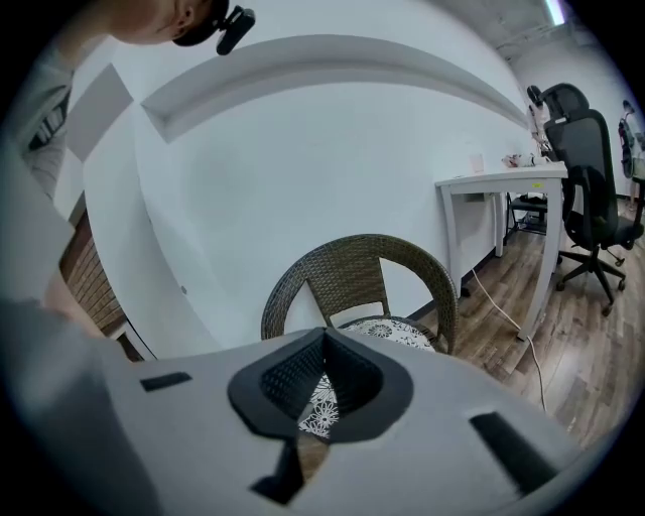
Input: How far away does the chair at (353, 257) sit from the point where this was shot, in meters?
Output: 0.551 m or so.
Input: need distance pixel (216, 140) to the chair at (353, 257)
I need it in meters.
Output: I get 0.704 m.
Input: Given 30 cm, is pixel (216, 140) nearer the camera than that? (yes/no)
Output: No
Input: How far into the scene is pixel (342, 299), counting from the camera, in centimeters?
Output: It's about 56.3 cm away.
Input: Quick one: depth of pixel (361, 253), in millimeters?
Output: Its depth is about 540 mm.
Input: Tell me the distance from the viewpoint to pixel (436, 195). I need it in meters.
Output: It's 0.674 m away.
